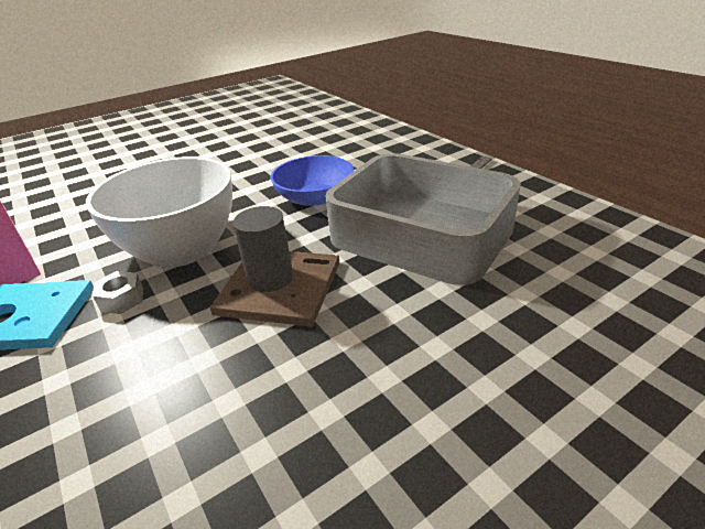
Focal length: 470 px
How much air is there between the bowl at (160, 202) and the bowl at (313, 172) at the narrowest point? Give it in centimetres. 6.1
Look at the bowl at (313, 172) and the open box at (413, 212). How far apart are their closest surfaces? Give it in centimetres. 2.0
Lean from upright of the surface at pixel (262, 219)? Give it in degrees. 90
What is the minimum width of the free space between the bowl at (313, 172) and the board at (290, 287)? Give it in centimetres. 9.0
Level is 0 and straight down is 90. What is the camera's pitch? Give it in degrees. 36
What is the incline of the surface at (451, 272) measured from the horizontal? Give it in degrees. 90
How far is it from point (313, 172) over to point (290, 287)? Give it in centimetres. 24.2
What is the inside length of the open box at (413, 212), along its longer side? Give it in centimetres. 16.1
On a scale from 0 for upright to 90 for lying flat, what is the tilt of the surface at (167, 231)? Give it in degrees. 10
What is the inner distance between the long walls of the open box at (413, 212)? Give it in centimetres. 12.5
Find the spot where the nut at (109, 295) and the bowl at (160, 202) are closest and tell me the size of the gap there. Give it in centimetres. 1.9
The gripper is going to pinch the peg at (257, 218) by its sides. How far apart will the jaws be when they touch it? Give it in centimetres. 4.5
